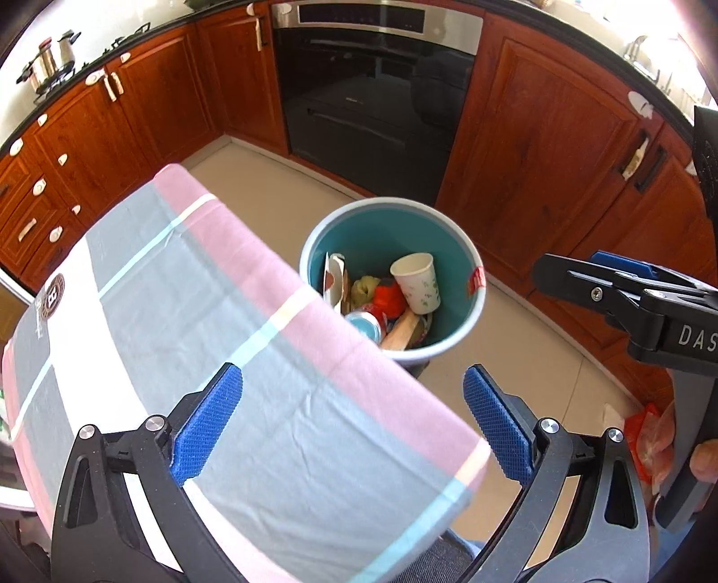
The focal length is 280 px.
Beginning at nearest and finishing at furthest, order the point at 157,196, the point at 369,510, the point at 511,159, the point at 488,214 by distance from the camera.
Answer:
the point at 369,510, the point at 157,196, the point at 511,159, the point at 488,214

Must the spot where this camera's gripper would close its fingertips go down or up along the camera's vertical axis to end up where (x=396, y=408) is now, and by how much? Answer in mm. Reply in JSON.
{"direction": "down", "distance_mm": 58}

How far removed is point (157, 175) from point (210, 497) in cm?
48.9

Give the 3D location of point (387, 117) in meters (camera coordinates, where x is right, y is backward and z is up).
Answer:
(0.091, -0.583, 0.432)

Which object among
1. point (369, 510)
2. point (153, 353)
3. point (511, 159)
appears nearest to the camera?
point (369, 510)

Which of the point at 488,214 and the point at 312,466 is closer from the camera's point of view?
the point at 312,466

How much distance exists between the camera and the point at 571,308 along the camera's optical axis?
588 millimetres

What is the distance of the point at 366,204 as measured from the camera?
376 millimetres

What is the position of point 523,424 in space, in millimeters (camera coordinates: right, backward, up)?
(53, -65, -41)

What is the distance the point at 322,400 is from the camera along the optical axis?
0.676 ft

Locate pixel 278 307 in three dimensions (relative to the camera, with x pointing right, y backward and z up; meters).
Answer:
(-0.066, -0.245, -0.014)

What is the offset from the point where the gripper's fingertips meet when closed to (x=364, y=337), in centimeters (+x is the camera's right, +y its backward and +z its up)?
(1.2, -10.2, -0.5)

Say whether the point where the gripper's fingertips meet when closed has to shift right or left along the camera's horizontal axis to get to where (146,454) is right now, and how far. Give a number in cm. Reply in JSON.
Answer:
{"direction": "left", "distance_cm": 5.4}

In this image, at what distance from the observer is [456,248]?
368 millimetres

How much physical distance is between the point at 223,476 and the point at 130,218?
0.377 meters

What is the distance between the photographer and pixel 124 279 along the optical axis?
25.8 centimetres

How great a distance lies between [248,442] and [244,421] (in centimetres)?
1.8

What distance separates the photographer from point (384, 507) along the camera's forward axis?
0.536ft

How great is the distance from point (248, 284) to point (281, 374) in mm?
95

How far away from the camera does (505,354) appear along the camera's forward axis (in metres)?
0.707

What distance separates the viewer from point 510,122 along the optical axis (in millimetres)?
396

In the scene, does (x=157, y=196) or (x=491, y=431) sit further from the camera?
(x=157, y=196)

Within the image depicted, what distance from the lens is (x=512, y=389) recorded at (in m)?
0.657

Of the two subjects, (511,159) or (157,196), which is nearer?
(157,196)

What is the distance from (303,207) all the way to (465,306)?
0.768 metres

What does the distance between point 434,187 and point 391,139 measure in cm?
17.1

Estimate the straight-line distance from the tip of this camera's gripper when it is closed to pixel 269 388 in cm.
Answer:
11.2
